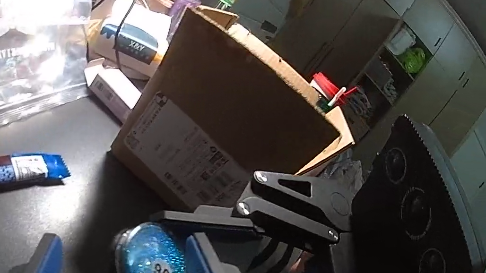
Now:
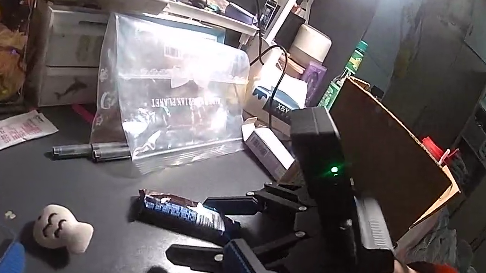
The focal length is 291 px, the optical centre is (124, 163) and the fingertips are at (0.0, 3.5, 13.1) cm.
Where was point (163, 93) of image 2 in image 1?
out of view
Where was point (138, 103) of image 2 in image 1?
out of view
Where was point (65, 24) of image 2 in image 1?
out of view
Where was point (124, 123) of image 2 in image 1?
out of view
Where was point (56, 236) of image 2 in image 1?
out of view
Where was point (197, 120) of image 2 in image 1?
[24, 71]
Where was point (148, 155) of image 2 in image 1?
out of view
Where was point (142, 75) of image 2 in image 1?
out of view
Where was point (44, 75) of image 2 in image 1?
out of view
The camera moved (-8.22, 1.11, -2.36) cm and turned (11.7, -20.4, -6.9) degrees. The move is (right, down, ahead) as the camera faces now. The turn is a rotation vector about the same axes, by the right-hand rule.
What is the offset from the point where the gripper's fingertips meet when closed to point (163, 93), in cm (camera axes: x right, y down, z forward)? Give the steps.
In image 1: out of view, so can't triangulate
Depth by eye ≈ 32.7 cm
Right of the camera ≈ 4.5 cm
Down from the camera ≈ -8.0 cm
From the fingertips = (right, down, depth) − fingertips = (4.5, -8.0, 32.7) − (0.0, 3.5, 13.1) = (4.5, -11.5, 19.6) cm
Would closing now pinch that exact spot? no
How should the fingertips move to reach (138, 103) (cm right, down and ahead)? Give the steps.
In image 1: out of view, so can't triangulate
Depth by eye ≈ 30.8 cm
Right of the camera ≈ 1.5 cm
Down from the camera ≈ -6.5 cm
From the fingertips = (right, down, depth) − fingertips = (1.5, -6.5, 30.8) − (0.0, 3.5, 13.1) = (1.5, -10.0, 17.7) cm
Would closing now pinch that exact spot? no
